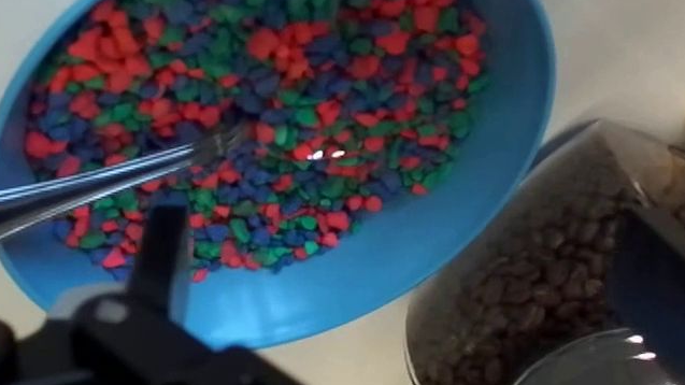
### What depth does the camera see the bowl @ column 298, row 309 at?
Approx. 0.304 meters

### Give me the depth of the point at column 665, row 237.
Approx. 0.150 meters

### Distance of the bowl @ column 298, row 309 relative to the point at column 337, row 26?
Approx. 0.117 meters

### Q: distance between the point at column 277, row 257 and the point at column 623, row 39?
Approx. 0.176 meters

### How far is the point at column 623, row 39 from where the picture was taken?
Approx. 0.351 meters

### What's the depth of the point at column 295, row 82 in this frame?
Approx. 0.247 meters

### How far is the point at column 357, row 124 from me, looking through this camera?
Approx. 0.270 meters

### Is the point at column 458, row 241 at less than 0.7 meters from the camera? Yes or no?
Yes

